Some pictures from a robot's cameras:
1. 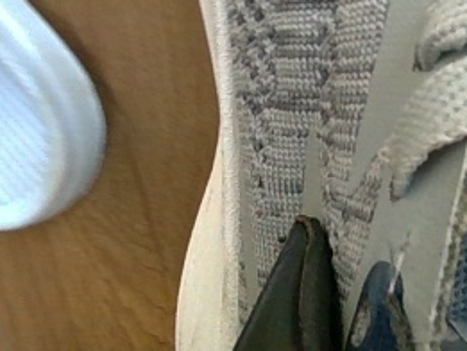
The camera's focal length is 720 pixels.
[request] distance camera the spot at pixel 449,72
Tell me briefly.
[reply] 0.069 metres from the camera.
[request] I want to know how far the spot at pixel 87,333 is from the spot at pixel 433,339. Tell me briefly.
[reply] Best guess: 0.254 metres.
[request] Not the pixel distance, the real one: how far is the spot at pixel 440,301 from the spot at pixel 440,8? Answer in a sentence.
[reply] I'd say 0.029 metres.
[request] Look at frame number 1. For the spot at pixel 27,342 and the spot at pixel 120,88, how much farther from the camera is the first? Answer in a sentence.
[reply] My estimate is 0.067 metres.
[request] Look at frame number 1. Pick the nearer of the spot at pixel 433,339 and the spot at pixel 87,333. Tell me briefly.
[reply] the spot at pixel 433,339
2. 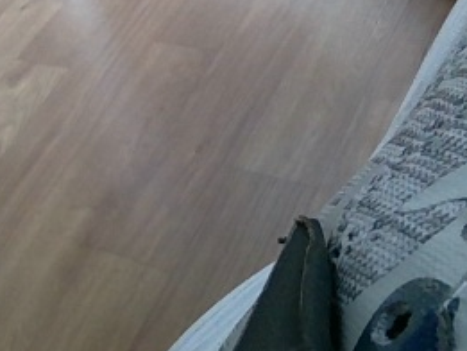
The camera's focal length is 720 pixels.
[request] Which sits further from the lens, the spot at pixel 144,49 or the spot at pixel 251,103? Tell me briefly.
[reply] the spot at pixel 144,49
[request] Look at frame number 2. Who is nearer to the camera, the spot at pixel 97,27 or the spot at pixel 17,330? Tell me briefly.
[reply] Going with the spot at pixel 17,330.
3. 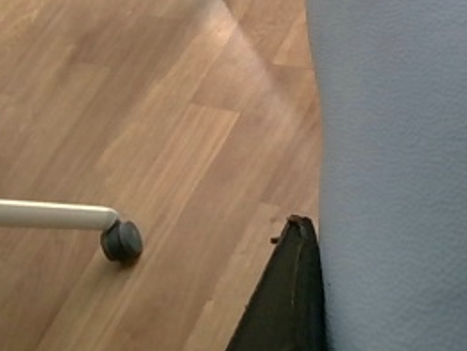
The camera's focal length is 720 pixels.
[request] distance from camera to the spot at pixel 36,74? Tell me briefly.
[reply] 1.371 metres or so.
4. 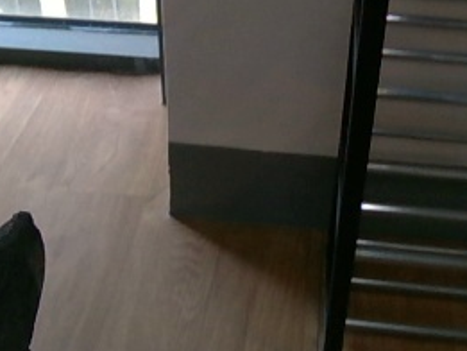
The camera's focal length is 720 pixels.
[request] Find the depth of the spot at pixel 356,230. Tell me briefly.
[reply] Approximately 0.557 metres.
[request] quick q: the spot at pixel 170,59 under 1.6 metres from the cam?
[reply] Yep
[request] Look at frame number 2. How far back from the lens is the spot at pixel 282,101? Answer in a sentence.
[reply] I'd say 0.892 metres.
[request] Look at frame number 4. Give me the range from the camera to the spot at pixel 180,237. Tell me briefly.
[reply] Looks like 0.811 metres.
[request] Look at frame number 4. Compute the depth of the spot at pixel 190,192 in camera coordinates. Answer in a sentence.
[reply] That's 0.827 metres.
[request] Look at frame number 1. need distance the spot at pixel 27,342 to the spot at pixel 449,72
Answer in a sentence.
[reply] I'd say 0.279 metres.
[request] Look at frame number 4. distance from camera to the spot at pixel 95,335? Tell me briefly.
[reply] Depth: 0.718 metres.
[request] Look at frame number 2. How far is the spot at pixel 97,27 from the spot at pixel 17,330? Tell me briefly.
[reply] Roughly 0.504 metres.
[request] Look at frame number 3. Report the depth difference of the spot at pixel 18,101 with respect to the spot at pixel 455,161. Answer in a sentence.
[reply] It's 1.272 metres farther away.
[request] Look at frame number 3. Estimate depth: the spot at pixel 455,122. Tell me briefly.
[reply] Looks like 0.070 metres.
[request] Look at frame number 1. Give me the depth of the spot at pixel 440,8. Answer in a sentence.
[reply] I'd estimate 0.070 metres.
